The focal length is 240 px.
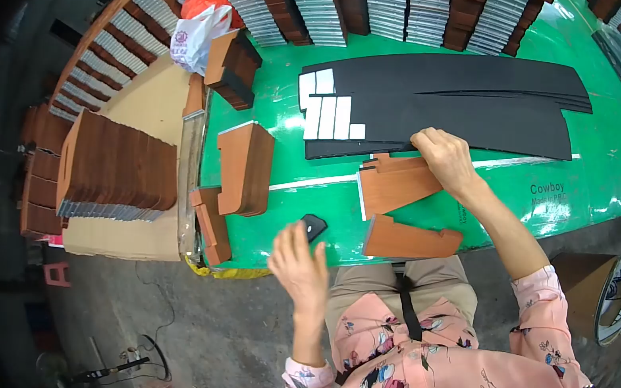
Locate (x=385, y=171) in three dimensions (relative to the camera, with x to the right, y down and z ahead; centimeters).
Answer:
(12.0, -3.7, 37.5)

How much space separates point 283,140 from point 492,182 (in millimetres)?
411

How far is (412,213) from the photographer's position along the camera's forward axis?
0.381m

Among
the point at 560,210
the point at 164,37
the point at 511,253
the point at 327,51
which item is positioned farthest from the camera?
the point at 164,37

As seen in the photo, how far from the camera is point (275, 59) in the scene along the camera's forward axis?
536 mm

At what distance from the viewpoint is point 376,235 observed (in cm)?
36.1

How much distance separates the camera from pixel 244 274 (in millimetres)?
1046

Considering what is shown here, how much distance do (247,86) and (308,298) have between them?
457 mm

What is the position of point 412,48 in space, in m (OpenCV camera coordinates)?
(0.216, -0.324, 0.433)

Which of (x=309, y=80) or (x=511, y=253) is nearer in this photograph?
(x=511, y=253)

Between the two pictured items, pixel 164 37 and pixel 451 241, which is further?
pixel 164 37

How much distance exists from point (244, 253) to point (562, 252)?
56.38 inches

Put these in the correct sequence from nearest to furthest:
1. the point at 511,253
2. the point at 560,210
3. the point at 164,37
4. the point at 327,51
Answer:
the point at 511,253, the point at 560,210, the point at 327,51, the point at 164,37

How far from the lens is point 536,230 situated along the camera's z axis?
12.06 inches

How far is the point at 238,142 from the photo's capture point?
1.325 ft

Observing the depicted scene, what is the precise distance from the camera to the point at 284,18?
0.419m

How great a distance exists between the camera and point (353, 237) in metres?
0.419

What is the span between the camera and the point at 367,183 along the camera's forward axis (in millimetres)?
375

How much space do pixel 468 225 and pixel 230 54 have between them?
569mm

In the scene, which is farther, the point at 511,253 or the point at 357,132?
the point at 357,132

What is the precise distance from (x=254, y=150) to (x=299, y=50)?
305mm

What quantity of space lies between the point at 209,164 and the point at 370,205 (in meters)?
0.376

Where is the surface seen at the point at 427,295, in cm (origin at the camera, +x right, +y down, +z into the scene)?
(24.4, 21.7, 44.0)
